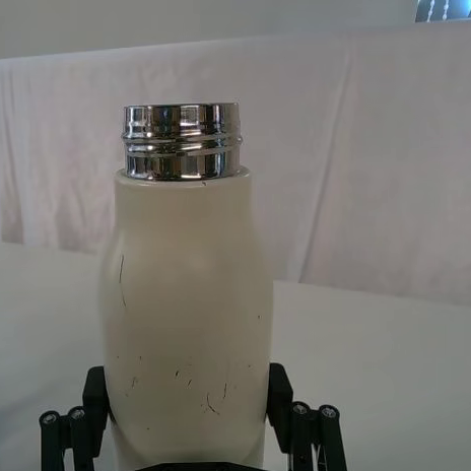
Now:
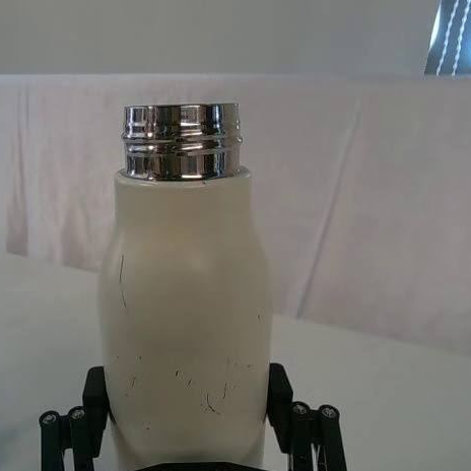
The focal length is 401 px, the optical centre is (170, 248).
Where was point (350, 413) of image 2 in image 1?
[357, 367]
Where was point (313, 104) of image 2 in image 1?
[301, 62]
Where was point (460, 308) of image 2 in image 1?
[462, 260]
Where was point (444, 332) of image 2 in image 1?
[447, 287]
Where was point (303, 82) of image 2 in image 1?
[289, 41]
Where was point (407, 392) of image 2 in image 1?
[413, 344]
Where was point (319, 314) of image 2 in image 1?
[320, 278]
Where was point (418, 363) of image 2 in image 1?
[423, 317]
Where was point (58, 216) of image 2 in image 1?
[51, 201]
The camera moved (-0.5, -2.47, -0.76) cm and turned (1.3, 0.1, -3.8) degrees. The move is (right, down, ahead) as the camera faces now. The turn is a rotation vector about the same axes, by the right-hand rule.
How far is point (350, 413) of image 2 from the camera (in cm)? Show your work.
Match in image 1: (357, 367)
Lens distortion: small
Corrected for the turn = (357, 367) rotated by (-1.3, -0.1, 3.8) degrees = (349, 389)
Disparity in y = 389 - 413 = -24 px
Pixels from centre = 389 - 248 = 141 px
Depth = (focal length * move down - pixels from centre * move ahead) / disparity = (401 * (-2.47) - 141 * (-0.76)) / (-24) = (-990.47 - (-107.16)) / (-24) = -883.31 / (-24) = 36.8 cm
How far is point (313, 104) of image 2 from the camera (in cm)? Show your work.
Match in image 1: (301, 62)
Lens distortion: small
Corrected for the turn = (301, 62) rotated by (-1.3, -0.1, 3.8) degrees = (311, 82)
Disparity in y = 82 - 104 = -22 px
Pixels from centre = 82 - 248 = -166 px
Depth = (focal length * move down - pixels from centre * move ahead) / disparity = (401 * (-2.47) - (-166) * (-0.76)) / (-22) = (-990.47 - 126.16) / (-22) = -1116.63 / (-22) = 50.8 cm
